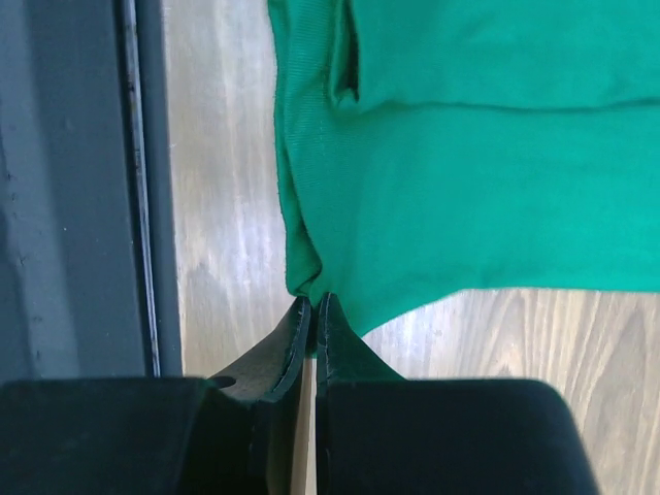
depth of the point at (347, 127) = 186 mm
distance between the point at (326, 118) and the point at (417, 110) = 43 mm
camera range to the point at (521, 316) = 217 mm
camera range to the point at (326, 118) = 182 mm
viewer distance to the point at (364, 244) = 204 mm
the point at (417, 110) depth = 188 mm
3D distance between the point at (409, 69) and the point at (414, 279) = 101 mm
